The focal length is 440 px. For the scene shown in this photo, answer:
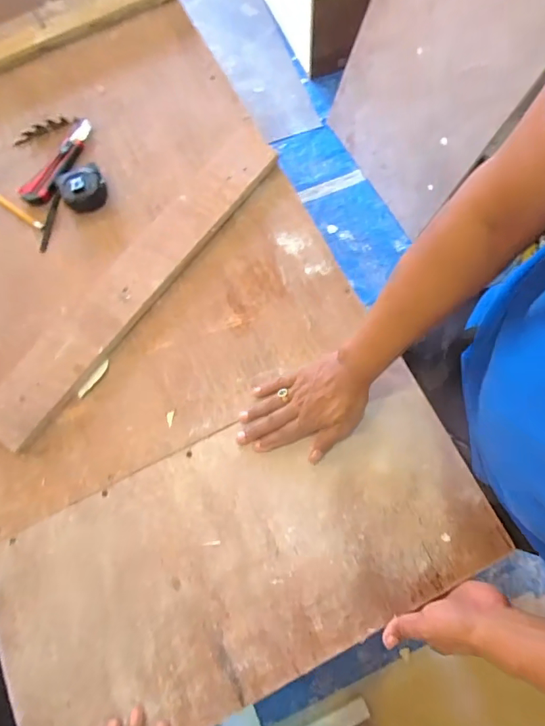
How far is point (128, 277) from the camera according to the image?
65.4 centimetres

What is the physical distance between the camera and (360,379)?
512 millimetres

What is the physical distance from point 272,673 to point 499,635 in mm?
254

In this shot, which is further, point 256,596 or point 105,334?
point 105,334

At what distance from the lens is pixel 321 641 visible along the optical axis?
0.535m

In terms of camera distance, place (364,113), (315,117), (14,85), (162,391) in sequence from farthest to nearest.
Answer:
1. (315,117)
2. (364,113)
3. (14,85)
4. (162,391)

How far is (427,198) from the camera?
4.536 feet

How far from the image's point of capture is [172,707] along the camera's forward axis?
0.521 m

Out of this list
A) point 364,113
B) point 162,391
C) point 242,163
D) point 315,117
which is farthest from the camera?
point 315,117

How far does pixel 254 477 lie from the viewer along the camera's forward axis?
0.590 meters

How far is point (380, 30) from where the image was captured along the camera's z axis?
4.480 ft

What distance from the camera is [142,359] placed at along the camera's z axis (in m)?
0.639

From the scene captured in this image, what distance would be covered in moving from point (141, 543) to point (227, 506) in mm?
113

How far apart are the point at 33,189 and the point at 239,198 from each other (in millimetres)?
331

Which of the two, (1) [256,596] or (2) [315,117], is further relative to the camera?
(2) [315,117]

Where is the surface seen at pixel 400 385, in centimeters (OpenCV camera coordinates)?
(17.2, 3.1, 59.5)

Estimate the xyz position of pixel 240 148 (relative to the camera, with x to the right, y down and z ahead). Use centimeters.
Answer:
(-5.2, -35.6, 72.4)

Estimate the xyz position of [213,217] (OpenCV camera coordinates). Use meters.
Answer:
(-0.090, -0.226, 0.681)

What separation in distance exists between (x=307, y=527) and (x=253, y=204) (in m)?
0.481

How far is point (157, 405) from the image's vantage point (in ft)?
2.043

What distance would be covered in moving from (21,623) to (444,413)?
58.3cm

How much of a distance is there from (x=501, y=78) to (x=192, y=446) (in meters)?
1.170

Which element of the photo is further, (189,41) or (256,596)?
(189,41)
